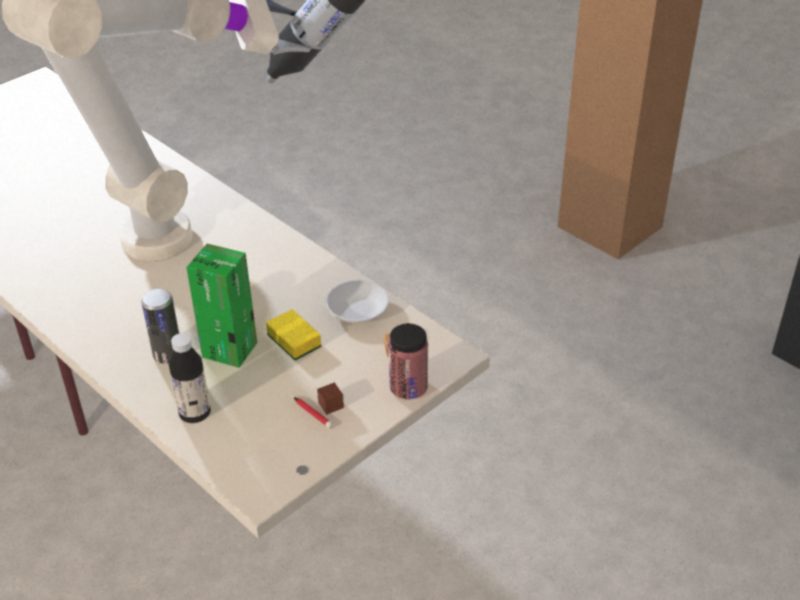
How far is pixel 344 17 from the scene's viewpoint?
88.92 inches

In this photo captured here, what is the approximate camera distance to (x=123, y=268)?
84.86 inches

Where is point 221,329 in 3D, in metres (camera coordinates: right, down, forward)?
(-0.303, 0.050, 1.893)

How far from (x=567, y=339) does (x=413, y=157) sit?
110.1cm

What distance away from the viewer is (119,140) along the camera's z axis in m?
1.984

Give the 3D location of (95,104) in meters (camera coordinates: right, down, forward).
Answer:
(-0.522, -0.335, 1.910)

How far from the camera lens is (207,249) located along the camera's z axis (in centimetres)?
186.2

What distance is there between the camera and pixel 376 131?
427.3 centimetres

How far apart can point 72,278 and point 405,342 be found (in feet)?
2.378

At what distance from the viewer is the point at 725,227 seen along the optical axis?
3786 mm

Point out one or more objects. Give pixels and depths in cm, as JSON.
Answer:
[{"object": "bottle", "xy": [310, 34], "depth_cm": 228.8}, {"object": "jar", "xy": [408, 361], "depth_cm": 181.3}]

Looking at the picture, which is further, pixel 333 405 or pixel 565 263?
pixel 565 263

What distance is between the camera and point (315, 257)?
7.135ft

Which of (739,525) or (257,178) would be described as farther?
(257,178)

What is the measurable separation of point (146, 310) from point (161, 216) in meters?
0.305

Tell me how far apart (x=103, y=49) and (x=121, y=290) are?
2990 mm

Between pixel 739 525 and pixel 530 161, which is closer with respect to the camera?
pixel 739 525

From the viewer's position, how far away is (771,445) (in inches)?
119.62
